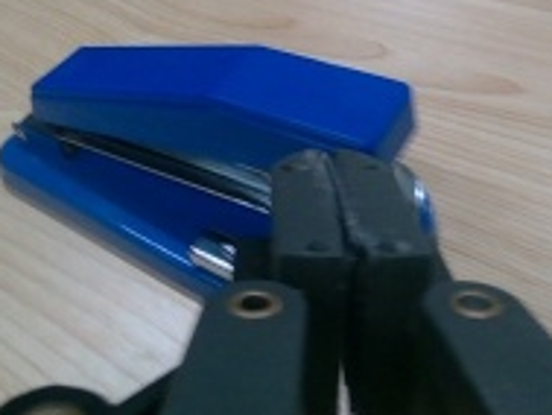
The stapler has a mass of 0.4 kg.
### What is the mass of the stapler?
The stapler has a mass of 0.4 kg.

### Which object, the spot at (200, 33) or the spot at (191, 299), has more distance to the camera?
the spot at (200, 33)

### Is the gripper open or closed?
Closed, fingers together

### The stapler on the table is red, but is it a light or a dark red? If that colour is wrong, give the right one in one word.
Blue

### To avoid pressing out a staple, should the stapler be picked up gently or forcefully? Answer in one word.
Gently

